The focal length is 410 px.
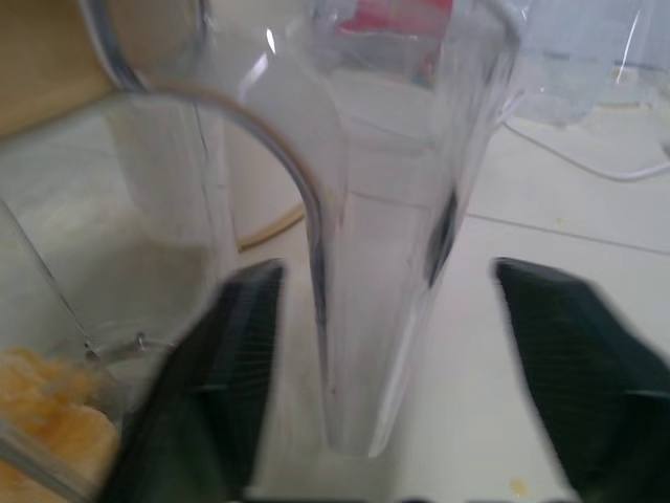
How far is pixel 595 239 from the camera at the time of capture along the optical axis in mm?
267

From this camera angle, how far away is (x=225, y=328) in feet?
0.23

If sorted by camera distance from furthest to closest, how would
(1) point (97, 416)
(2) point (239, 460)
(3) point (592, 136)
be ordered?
1. (3) point (592, 136)
2. (1) point (97, 416)
3. (2) point (239, 460)

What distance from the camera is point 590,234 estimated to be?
27.1 cm

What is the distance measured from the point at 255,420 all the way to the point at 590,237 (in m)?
0.27

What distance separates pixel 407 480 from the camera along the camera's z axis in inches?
5.79

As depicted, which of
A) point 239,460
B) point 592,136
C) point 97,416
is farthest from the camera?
point 592,136

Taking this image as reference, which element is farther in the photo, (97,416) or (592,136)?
(592,136)

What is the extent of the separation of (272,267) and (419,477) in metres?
0.10

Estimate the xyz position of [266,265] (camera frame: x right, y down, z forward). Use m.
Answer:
(-0.015, 0.003, 0.094)

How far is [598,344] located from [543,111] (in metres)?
0.41

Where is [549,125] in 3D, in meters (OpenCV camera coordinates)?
(0.206, -0.119, 0.388)

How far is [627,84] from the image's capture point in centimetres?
43.8

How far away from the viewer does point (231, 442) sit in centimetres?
6.4

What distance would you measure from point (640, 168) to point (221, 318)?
391mm

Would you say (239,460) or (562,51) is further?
(562,51)

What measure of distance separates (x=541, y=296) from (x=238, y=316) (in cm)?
5.8

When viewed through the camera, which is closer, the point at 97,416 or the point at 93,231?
the point at 97,416

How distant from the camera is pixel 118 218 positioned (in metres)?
0.27

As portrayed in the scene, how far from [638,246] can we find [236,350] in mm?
291

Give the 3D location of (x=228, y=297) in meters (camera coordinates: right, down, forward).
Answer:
(-0.019, 0.009, 0.076)

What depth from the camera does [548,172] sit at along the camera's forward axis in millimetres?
328

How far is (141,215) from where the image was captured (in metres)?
0.24
